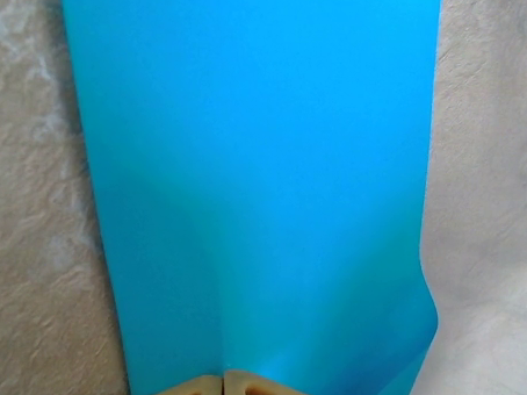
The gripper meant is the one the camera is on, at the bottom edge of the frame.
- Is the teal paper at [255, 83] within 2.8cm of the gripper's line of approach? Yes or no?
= no
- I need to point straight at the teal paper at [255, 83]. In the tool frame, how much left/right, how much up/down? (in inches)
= right: 0.2, up: 2.3
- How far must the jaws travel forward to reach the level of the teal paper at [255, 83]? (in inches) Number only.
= 0.6
